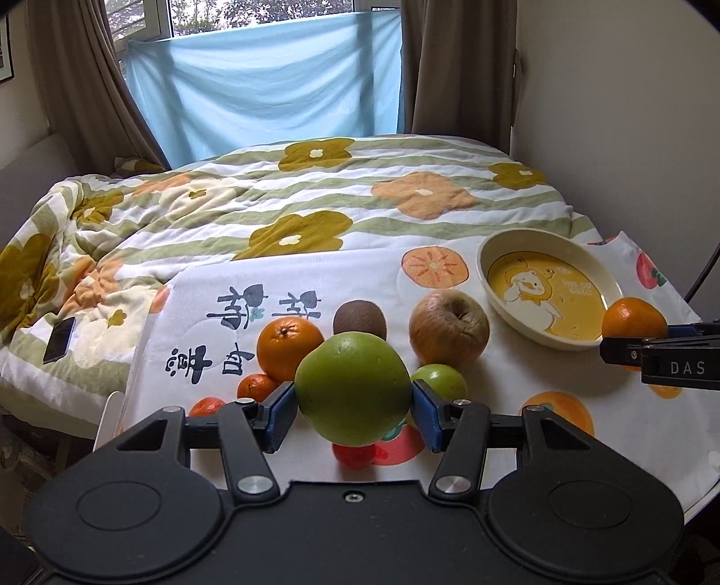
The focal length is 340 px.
Given a maximum jaw aperture of 100 millimeters, is the green round fruit at pixel (353, 393) narrow enough to be grasped between the jaws? Answer yes or no.
yes
So to get the kiwi to the green round fruit at pixel (353, 393), are we moving it closer to the camera or farther from the camera?
closer
